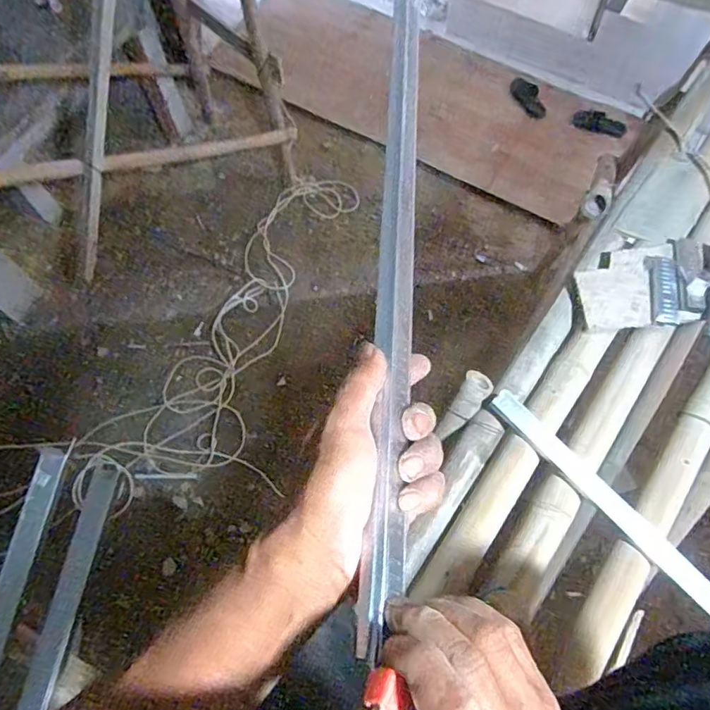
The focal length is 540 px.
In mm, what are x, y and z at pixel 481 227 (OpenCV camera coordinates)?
(670, -659, 2845)

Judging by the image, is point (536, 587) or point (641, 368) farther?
point (641, 368)

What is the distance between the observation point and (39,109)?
2.348 meters

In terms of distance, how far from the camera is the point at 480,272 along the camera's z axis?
271.7 cm

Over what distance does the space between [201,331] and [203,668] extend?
2.465 meters

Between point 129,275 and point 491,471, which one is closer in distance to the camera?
point 491,471

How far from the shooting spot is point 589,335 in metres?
0.751

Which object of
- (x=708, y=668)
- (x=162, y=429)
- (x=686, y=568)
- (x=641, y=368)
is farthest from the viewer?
(x=162, y=429)

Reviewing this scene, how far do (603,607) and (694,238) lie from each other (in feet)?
2.005

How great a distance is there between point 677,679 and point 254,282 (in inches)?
100.15

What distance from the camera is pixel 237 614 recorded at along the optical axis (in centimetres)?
26.0

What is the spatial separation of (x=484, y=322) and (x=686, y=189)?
165.5 centimetres

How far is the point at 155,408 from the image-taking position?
2.469 meters

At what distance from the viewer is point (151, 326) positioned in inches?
105.15

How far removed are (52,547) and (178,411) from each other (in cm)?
187.2

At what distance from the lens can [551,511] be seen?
65.0 centimetres

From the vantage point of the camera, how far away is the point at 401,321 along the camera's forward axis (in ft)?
1.146

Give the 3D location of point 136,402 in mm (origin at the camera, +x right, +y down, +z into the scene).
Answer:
(-996, 230, 2538)

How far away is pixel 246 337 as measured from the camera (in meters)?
2.626

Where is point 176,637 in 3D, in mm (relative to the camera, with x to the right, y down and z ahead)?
(-91, 144, 268)

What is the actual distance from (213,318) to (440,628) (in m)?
2.512

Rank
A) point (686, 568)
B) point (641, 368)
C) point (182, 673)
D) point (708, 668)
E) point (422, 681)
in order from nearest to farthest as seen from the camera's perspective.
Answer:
point (422, 681), point (182, 673), point (708, 668), point (686, 568), point (641, 368)
